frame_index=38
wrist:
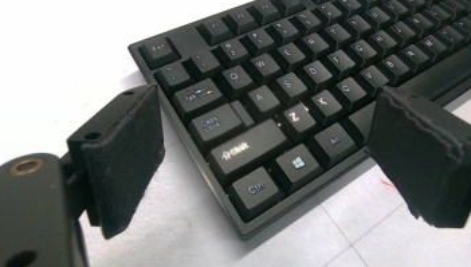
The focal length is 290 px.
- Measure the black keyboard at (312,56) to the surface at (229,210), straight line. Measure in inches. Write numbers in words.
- Four inches
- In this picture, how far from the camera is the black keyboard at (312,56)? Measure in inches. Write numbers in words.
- Seven inches
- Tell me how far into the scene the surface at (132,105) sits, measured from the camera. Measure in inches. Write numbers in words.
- Four inches
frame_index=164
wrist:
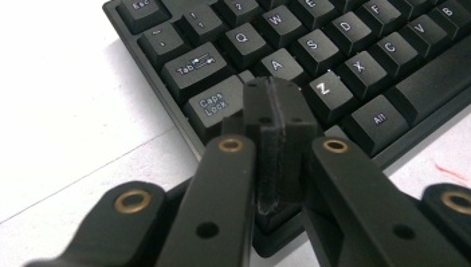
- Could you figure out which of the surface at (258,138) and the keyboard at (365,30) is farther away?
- The keyboard at (365,30)
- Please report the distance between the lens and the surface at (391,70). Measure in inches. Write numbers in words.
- Five inches
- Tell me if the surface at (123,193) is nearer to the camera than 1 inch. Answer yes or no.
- No
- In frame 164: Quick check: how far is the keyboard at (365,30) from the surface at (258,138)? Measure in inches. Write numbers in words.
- Three inches
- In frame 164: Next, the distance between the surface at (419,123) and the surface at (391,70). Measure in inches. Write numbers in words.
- One inch
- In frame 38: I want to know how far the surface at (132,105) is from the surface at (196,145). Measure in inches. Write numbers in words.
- Two inches
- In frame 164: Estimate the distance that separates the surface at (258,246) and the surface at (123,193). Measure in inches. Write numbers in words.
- Two inches
